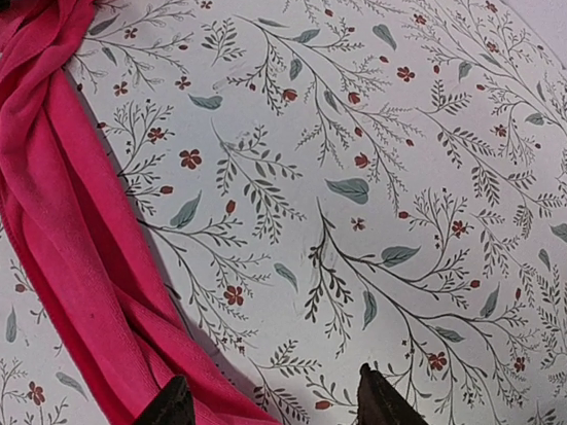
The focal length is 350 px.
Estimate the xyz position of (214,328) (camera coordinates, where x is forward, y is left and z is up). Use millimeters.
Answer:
(229, 47, -80)

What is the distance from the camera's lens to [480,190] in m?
0.27

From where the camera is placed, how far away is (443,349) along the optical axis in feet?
0.78

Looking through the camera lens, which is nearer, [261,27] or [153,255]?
[153,255]

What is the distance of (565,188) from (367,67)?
0.782 ft

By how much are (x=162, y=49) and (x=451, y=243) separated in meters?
0.29

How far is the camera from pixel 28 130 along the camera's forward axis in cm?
23.3

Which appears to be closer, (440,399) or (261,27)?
(440,399)

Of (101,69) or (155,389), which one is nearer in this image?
(155,389)

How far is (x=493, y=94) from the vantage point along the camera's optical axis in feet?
0.96

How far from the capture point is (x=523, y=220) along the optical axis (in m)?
0.27

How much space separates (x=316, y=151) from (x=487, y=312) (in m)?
0.19

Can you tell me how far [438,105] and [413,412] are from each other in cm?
27.7

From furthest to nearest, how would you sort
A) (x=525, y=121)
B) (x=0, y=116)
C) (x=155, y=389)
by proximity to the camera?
(x=525, y=121) > (x=0, y=116) > (x=155, y=389)

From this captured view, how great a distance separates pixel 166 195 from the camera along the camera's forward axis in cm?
24.5

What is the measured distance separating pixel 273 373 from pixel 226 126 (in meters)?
0.18

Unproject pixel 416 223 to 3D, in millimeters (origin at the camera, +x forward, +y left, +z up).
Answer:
(257, -102, -9)

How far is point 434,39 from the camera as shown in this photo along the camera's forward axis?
299 millimetres

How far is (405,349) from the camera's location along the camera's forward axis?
23.6cm

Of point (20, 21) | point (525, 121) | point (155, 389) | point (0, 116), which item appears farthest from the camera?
point (525, 121)

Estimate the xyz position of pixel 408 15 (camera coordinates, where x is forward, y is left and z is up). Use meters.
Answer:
(0.303, -0.128, 0.198)

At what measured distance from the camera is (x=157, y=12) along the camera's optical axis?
0.919ft

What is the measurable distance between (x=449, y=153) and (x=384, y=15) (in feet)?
0.50
